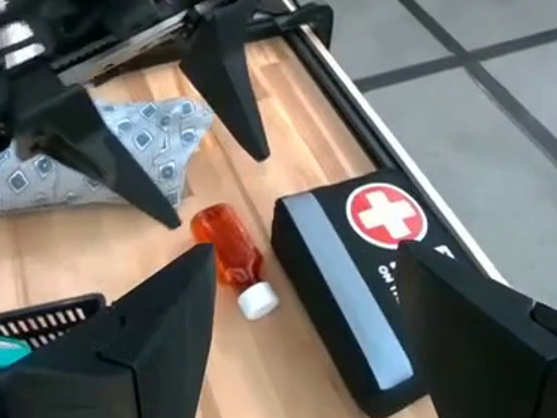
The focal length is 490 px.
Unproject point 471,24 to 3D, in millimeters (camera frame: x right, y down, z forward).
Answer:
(864, -827, 2144)

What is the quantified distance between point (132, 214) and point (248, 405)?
206 millimetres

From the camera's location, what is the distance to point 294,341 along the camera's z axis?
0.401 m

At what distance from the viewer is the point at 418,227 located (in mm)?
391

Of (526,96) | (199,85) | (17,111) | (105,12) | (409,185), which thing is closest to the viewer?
(17,111)

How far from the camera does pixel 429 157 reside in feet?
5.527

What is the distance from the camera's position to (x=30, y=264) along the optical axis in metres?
0.429

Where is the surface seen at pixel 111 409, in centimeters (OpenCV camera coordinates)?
(-1.8, 2.2, 5.3)

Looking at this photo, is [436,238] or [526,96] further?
[526,96]

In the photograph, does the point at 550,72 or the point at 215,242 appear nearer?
the point at 215,242

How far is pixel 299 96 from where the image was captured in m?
0.564

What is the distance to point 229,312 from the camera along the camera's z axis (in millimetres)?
412

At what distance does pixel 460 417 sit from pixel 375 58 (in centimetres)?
204.5

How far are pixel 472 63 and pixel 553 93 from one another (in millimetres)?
329

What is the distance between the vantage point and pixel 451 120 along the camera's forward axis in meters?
1.791

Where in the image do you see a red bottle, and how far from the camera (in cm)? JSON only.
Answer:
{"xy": [229, 253], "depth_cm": 42.4}

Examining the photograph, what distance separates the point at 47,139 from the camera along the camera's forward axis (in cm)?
20.6

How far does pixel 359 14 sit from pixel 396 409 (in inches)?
82.74
